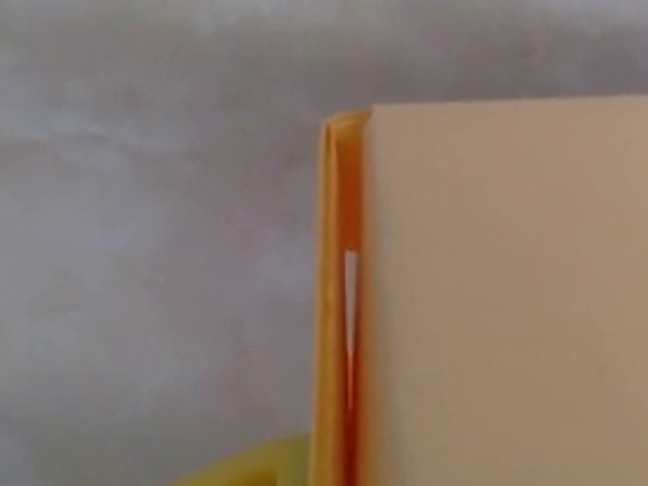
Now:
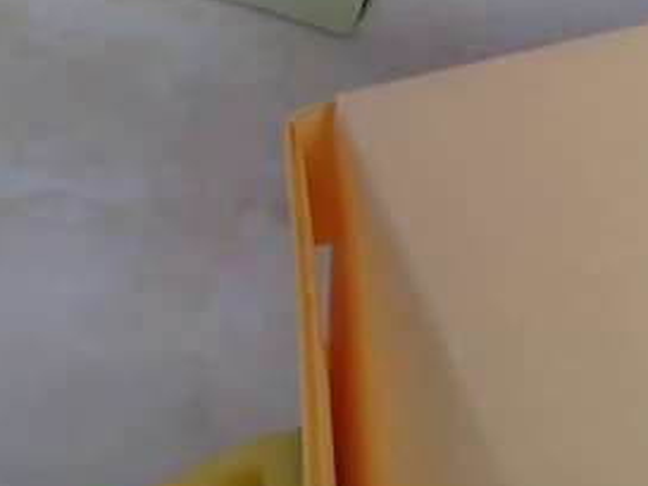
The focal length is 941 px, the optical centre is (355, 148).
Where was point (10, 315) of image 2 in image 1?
[39, 264]
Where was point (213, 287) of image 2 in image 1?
[257, 246]
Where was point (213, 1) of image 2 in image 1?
out of view
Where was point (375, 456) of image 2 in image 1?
moved
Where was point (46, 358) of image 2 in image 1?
[76, 313]
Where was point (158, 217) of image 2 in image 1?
[200, 169]
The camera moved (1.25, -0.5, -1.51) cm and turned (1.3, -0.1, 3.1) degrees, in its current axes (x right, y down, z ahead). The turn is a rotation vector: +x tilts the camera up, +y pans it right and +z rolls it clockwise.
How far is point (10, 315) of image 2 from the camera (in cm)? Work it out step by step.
Match in image 1: (39, 264)
Lens distortion: small
With the camera's turn undone = (39, 264) rotated by (-1.3, 0.1, -3.1) degrees = (47, 303)
Disparity in x = 47 − 10 = 37 px
Pixels from centre = 47 − 355 = -308 px
Depth = (focal length × move right − pixels from centre × move ahead) / disparity = (941 × 1.25 − (-308) × (-1.51)) / 37 = (1176.25 − 465.08) / 37 = 711.17 / 37 = 19.2 cm
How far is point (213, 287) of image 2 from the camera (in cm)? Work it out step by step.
Match in image 1: (257, 246)
Lens distortion: small
With the camera's turn undone = (257, 246) rotated by (-1.3, 0.1, -3.1) degrees = (264, 273)
Disparity in x = 264 − 213 = 51 px
Pixels from centre = 264 − 355 = -91 px
Depth = (focal length × move right − pixels from centre × move ahead) / disparity = (941 × 1.25 − (-91) × (-1.51)) / 51 = (1176.25 − 137.41) / 51 = 1038.84 / 51 = 20.4 cm
